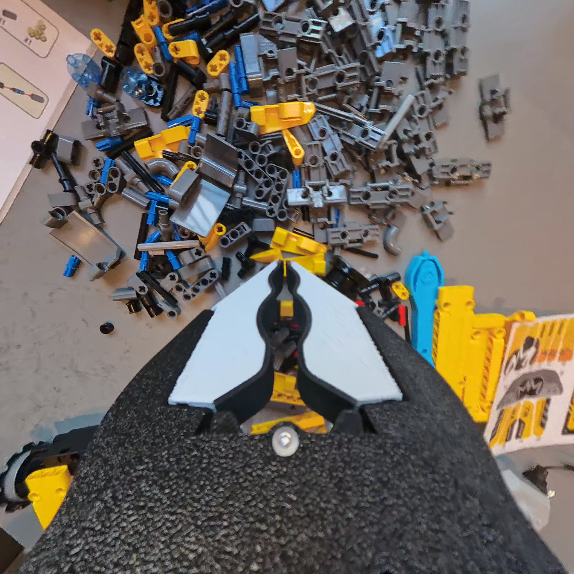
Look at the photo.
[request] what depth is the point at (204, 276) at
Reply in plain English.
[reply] Relative to the camera, the point at (204, 276) sits at a depth of 0.164 m.
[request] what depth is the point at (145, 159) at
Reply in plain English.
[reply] Relative to the camera, the point at (145, 159) sits at a depth of 0.151 m.
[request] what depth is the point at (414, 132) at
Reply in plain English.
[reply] Relative to the camera, the point at (414, 132) sits at a depth of 0.148 m.
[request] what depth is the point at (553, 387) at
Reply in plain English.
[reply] Relative to the camera, the point at (553, 387) sits at a depth of 0.207 m.
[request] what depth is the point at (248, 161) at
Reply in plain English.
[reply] Relative to the camera, the point at (248, 161) sits at a depth of 0.152 m.
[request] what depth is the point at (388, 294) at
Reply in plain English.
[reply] Relative to the camera, the point at (388, 294) sits at a depth of 0.178 m.
